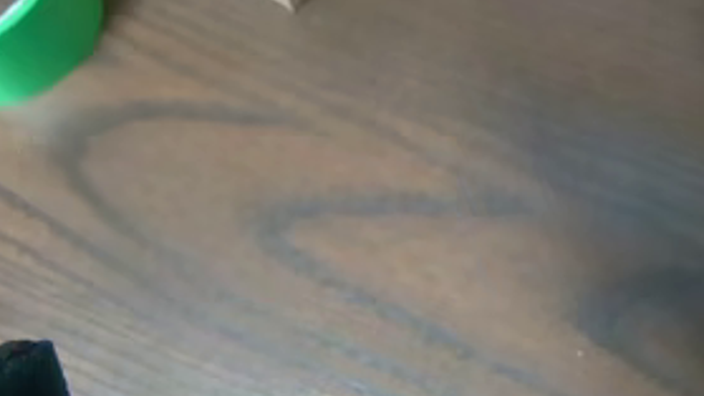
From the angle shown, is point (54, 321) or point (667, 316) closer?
point (667, 316)

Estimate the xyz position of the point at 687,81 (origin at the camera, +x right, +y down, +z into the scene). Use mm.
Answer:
(149, -51, 346)

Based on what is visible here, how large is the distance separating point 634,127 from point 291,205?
5.93 inches

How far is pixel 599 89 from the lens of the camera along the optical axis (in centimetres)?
35.0

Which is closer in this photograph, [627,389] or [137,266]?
[627,389]

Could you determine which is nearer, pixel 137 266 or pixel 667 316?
pixel 667 316

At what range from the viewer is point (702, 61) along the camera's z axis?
34.8cm

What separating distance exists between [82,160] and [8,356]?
0.287 metres

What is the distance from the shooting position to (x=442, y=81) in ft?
1.179

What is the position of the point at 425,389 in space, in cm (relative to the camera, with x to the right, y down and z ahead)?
(2.9, 7.3, 32.3)

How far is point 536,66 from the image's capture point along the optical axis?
35.7 centimetres

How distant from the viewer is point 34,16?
1.121ft

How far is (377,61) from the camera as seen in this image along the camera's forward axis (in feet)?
1.201

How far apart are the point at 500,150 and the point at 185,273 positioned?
14.0cm

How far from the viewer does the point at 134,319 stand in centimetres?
34.5

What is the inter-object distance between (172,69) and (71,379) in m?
0.135

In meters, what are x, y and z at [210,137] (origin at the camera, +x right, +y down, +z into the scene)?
(-0.060, -0.027, 0.364)

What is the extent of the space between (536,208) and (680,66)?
0.094 metres

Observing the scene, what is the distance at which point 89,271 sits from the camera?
0.353m

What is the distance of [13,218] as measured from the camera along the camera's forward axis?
1.195 ft
